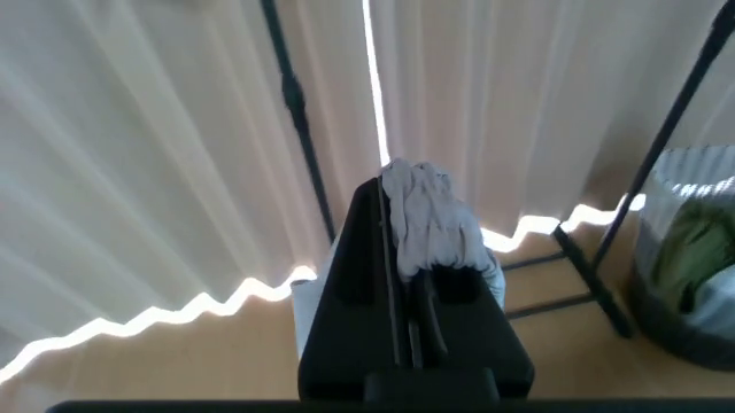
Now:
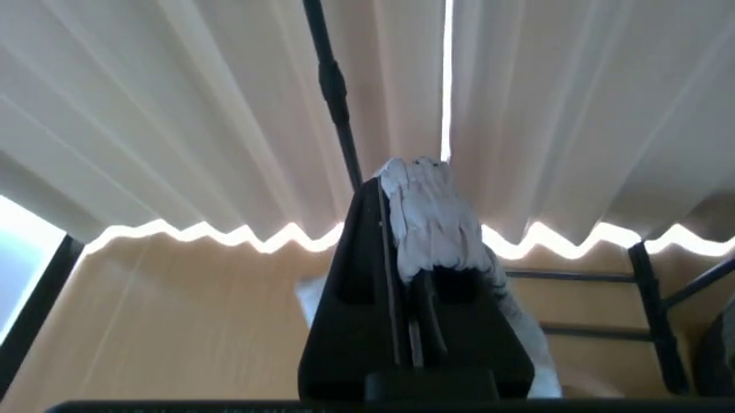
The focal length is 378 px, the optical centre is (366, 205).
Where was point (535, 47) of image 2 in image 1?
[438, 66]
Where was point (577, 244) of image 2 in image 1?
[510, 237]
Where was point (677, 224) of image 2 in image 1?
[579, 203]
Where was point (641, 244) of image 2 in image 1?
[558, 227]
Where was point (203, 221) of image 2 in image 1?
[152, 306]
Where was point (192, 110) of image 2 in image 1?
[140, 174]
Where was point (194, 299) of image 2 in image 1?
[152, 393]
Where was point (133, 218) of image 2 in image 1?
[65, 325]
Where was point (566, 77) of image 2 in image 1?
[466, 85]
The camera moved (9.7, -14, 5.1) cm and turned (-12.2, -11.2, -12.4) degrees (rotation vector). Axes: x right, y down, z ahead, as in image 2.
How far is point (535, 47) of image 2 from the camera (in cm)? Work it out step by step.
Match in image 1: (438, 66)
Lens distortion: small
Corrected for the turn = (438, 66) rotated by (12.2, 11.2, 12.4) degrees = (575, -17)
Shift in y = -17 - 47 = -64 px
Pixels from centre = -17 - 205 = -222 px
Depth = (focal length × move down - pixels from centre × move ahead) / shift = (378 × (-14) - (-222) × 5.1) / (-64) = (-5292 - (-1132.2)) / (-64) = -4159.8 / (-64) = 65.0 cm
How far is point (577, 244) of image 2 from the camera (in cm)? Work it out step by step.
Match in image 1: (510, 237)
Lens distortion: small
Corrected for the turn = (510, 237) rotated by (12.2, 11.2, 12.4) degrees = (599, 198)
Shift in y = 198 - 244 = -46 px
Pixels from centre = 198 - 205 = -7 px
Depth = (focal length × move down - pixels from centre × move ahead) / shift = (378 × (-14) - (-7) × 5.1) / (-46) = (-5292 - (-35.7)) / (-46) = -5256.3 / (-46) = 114.3 cm
